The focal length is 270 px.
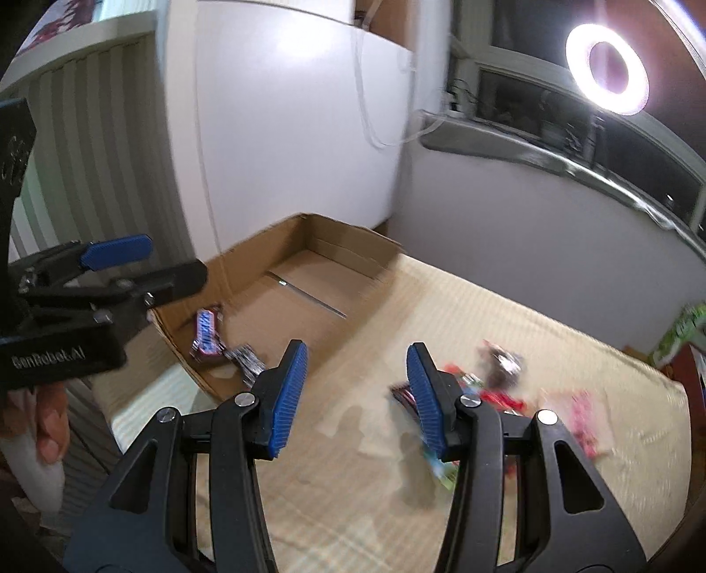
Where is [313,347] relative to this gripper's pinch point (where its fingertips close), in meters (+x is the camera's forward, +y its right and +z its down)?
(0.078, -0.032, 0.017)

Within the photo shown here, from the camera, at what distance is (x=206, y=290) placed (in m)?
0.282

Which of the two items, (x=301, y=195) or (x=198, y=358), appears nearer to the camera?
(x=198, y=358)

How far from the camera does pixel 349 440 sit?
0.192 metres

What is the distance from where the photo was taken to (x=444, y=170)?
685 mm

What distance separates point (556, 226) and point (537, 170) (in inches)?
6.22

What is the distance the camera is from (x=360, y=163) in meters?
0.566

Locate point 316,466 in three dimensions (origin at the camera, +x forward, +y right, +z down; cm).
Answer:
(17.2, -2.9, 14.4)

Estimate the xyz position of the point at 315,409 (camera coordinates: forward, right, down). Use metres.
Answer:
(0.213, -0.033, 0.111)

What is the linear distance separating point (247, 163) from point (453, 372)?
0.354m

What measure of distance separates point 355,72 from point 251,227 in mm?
354

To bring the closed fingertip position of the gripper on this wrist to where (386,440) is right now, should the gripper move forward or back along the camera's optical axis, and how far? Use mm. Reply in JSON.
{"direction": "forward", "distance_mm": 64}

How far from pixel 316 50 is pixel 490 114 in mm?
1179

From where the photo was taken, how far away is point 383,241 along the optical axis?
32.1 centimetres

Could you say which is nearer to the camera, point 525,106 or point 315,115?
point 315,115

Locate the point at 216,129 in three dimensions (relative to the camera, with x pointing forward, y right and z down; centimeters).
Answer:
(25.8, -16.3, -17.8)

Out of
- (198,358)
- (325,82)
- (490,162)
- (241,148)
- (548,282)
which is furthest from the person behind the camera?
(548,282)

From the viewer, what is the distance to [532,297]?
711 millimetres

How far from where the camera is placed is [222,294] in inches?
11.95

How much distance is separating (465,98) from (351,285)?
1241 mm

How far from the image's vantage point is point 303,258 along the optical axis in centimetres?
37.9

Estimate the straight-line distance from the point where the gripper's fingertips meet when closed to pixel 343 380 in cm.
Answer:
12.4

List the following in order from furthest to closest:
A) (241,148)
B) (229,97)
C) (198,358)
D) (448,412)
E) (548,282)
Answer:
1. (548,282)
2. (241,148)
3. (229,97)
4. (198,358)
5. (448,412)

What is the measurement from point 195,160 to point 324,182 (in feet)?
0.901

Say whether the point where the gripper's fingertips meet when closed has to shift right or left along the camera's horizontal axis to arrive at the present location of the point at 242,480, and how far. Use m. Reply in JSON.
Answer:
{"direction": "left", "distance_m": 0.026}

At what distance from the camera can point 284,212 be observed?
432 millimetres

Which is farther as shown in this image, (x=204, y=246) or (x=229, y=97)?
(x=204, y=246)
